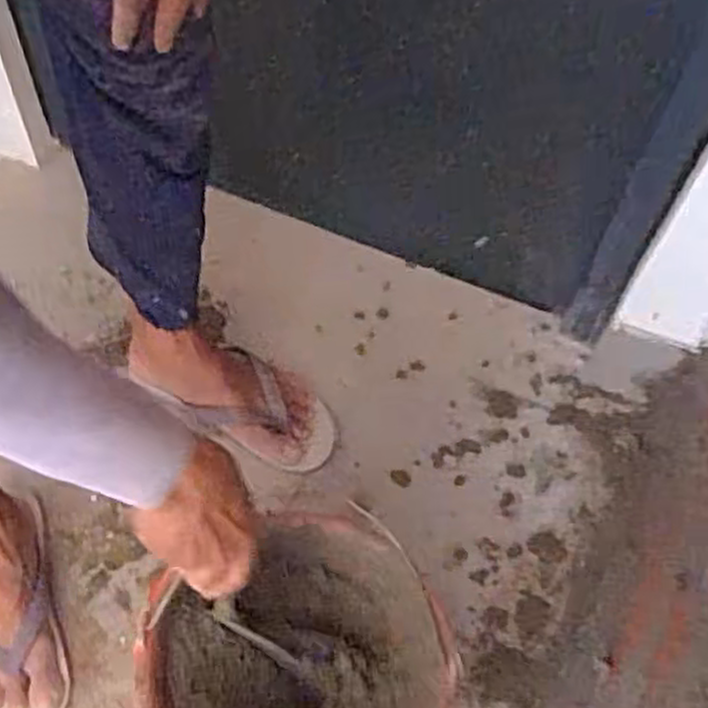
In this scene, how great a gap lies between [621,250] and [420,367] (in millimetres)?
231

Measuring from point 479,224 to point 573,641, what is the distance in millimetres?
476

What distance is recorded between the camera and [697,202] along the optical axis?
74.5 centimetres

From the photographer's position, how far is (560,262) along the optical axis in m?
0.925

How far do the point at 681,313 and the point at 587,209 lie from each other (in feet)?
0.464

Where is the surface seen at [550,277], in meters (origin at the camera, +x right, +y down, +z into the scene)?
(0.213, -0.072, 0.948)

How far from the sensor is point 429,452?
2.829 feet

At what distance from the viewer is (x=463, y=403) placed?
2.963 feet

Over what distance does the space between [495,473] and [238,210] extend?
1.479 feet

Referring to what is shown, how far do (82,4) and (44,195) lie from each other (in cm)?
59.5

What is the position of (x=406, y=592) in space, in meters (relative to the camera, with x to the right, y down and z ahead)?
(0.045, 0.208, 0.655)

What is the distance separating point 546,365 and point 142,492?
60.7cm

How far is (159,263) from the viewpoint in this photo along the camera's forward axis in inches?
29.90

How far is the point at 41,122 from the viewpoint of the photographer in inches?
42.09

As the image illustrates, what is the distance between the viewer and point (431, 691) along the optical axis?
0.608 meters

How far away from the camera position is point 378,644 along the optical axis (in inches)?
24.69

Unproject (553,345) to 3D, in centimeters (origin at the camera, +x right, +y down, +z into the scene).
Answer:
(22.2, 0.2, 95.1)

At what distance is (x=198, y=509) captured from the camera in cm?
46.8
